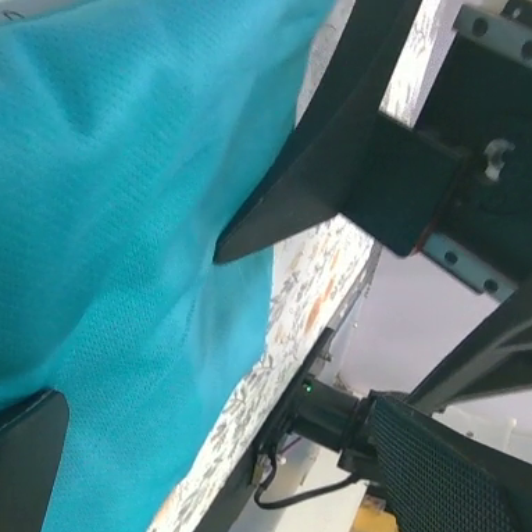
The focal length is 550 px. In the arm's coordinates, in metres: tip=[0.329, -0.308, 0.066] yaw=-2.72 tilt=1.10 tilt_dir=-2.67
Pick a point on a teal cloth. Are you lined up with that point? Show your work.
Teal cloth: at (13, 193)
Going straight down, the gripper lands at: (118, 363)
Error right in the image ≈ -0.021 m
Error up in the image ≈ 0.072 m
Image right, in the arm's axes = (cos(yaw), sin(yaw)) = (cos(-2.72), sin(-2.72)) = (-0.912, -0.409)
Image up, in the arm's axes = (-sin(yaw), cos(yaw)) = (0.409, -0.912)
Move = error right × image right + error up × image up = -0.021 × (-0.912, -0.409) + 0.072 × (0.409, -0.912) = (0.049, -0.057) m
Goal = tip + move = (0.329, -0.308) + (0.049, -0.057) = (0.378, -0.365) m
Length of the move = √(0.049² + (-0.057)²) = 0.075 m
Lined up (within 0.02 m)? 0.075 ≥ 0.02, so no
